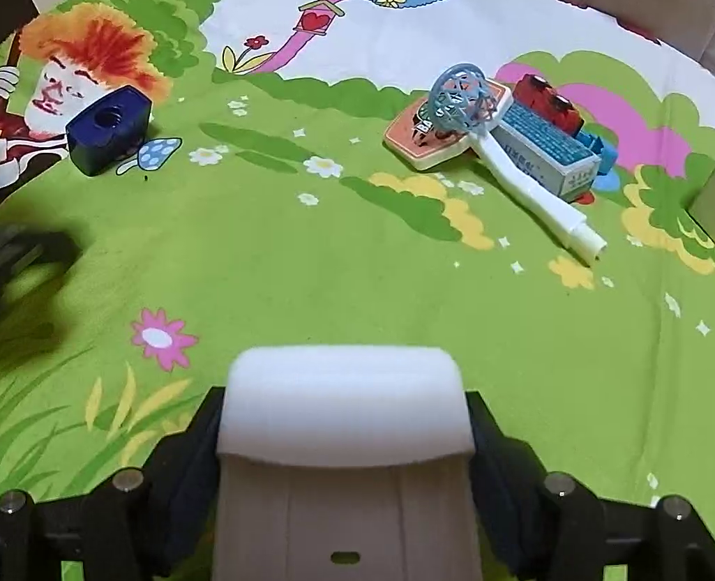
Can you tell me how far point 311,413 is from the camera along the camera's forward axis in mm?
99

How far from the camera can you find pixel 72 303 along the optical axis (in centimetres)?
14.6

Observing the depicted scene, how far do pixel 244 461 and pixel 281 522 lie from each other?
0.017 metres

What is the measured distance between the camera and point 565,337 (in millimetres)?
145

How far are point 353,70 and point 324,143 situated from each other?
9.9 cm

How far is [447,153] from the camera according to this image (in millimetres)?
196

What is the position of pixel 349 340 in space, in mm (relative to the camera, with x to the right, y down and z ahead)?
(-3, 17, 142)

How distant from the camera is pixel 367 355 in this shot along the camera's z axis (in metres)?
0.109

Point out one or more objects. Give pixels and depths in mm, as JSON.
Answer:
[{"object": "white-handled blue lattice rattle", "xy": [479, 130], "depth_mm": 190}]

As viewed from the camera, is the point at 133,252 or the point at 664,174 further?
the point at 664,174

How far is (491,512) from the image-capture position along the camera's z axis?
0.269 ft

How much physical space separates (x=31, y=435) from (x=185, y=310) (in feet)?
0.245

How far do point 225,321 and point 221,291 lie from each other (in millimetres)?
14

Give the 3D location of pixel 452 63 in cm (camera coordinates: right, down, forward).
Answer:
(6.9, -16.3, 27.4)

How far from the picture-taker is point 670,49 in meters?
0.238

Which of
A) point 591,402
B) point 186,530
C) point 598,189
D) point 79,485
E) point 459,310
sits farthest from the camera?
point 598,189

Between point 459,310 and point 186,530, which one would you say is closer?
point 186,530

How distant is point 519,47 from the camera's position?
0.876ft
